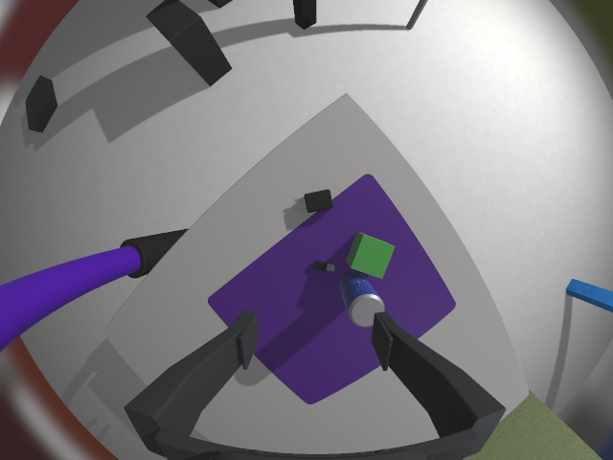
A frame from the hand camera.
### Which sits in front relative to the camera, the cube at column 370, row 255 or the can at column 360, row 299?
the can

### i need the depth for the plug at column 323, row 265
Roughly is fine.
44 cm

### Please compute the straight-line distance between the cube at column 370, row 255 and the can at column 360, row 299. Roughly is fine.
9 cm

### dist the plug at column 323, row 265 to the surface at column 195, row 10? Roughly is fine.
210 cm

### What's the distance between the surface at column 407, row 62 and the surface at column 344, row 103? Roughly is fine.
127 cm

### What's the additional depth of the surface at column 195, row 10 compared with the surface at column 344, row 103? Roughly is fine.
77 cm

### I want to know how far the surface at column 523, row 311 is from the camera. Roughly is fine.
133 cm

